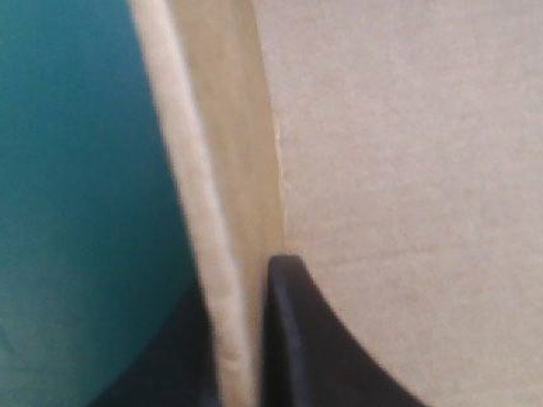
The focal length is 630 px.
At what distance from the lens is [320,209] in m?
0.170

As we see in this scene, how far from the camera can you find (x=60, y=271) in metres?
0.179

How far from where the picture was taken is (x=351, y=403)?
2.92 inches

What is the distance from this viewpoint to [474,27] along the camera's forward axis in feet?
0.535

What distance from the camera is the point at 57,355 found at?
0.181 m

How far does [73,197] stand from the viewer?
0.579 ft

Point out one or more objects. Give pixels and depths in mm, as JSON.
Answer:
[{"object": "box", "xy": [460, 113], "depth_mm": 166}]

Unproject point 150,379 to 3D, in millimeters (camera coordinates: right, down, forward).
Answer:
(-14, 21, 79)

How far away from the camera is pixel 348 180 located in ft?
0.553

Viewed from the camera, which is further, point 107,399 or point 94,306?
point 94,306

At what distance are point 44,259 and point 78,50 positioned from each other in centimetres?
5.9

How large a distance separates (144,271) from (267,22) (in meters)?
0.076

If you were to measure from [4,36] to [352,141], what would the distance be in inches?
3.96

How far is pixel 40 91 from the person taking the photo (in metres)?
0.173

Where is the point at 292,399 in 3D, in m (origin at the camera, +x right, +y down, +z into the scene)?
(0.002, 0.022, 0.076)

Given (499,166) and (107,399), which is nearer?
(107,399)

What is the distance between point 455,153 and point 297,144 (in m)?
0.041
